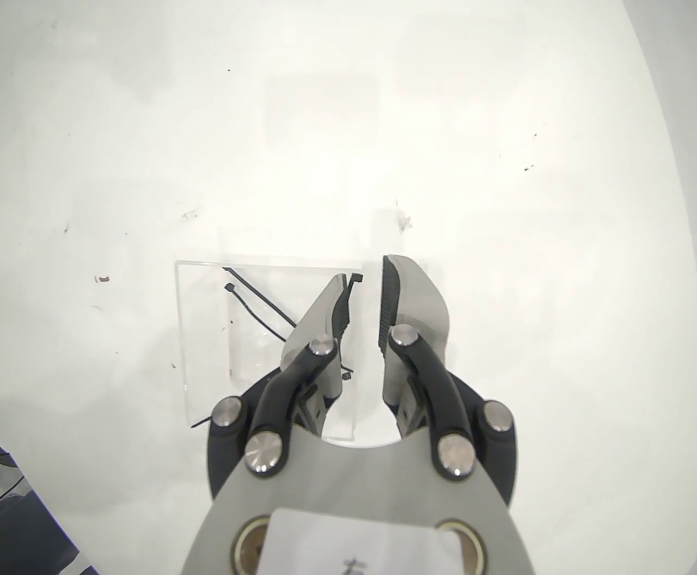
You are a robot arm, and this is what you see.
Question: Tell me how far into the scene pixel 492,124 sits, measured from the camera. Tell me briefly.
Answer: I'd estimate 0.148 metres.

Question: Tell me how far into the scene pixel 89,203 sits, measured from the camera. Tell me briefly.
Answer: I'd estimate 0.156 metres.

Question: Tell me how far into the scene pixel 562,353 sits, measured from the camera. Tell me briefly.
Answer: I'd estimate 0.166 metres.

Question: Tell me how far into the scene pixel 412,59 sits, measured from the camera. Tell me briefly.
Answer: I'd estimate 0.143 metres.

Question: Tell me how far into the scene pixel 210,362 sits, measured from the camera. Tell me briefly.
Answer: I'd estimate 0.170 metres.

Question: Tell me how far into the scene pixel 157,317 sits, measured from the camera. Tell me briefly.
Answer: I'd estimate 0.166 metres.

